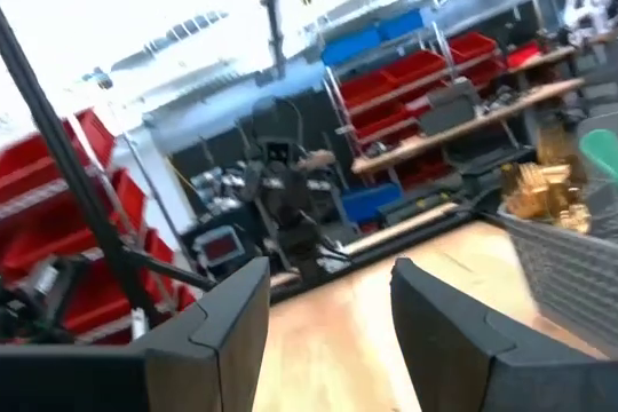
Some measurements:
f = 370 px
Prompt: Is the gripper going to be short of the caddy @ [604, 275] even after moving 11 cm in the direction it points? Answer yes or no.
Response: Yes.

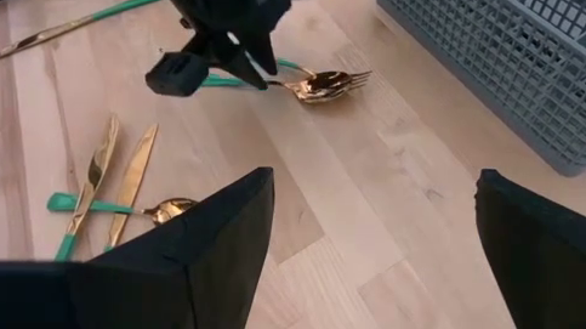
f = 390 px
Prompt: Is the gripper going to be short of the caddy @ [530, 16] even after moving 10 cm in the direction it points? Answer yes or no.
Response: Yes.

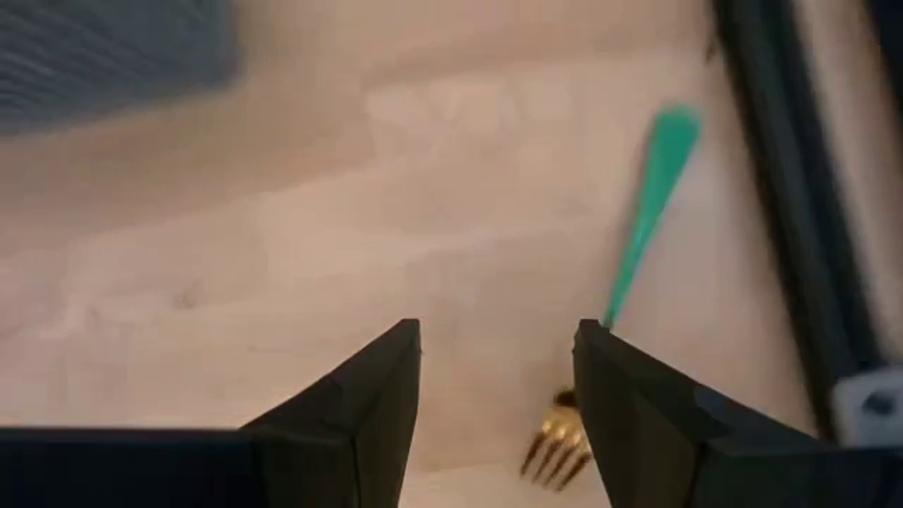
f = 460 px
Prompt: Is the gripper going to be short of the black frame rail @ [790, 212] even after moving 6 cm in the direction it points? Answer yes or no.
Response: Yes.

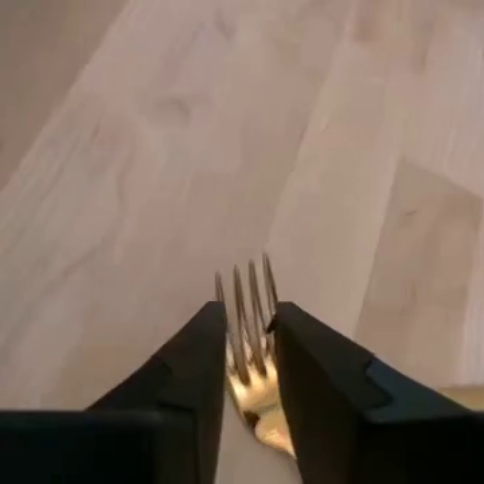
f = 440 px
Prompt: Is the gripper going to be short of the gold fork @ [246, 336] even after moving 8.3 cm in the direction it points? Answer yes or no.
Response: No.

